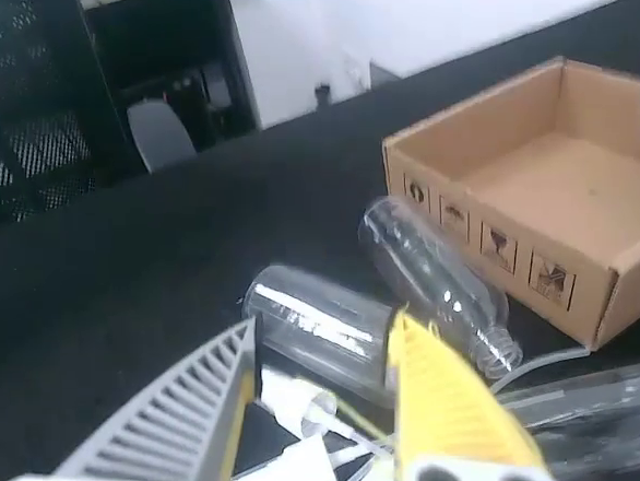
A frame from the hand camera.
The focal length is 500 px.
pixel (286,88) to pixel (283,476) depth separation = 165 centimetres
the loose spray tops @ (298,405) distance to camera = 22 centimetres
pixel (152,198) distance to camera = 41 centimetres
pixel (191,444) z-depth = 8 centimetres
estimated depth of pixel (103,213) = 41 centimetres
measured depth of pixel (234,85) = 172 centimetres
pixel (568,160) observed depth = 39 centimetres
distance from the loose spray tops @ (298,405) to pixel (234,85) = 165 centimetres
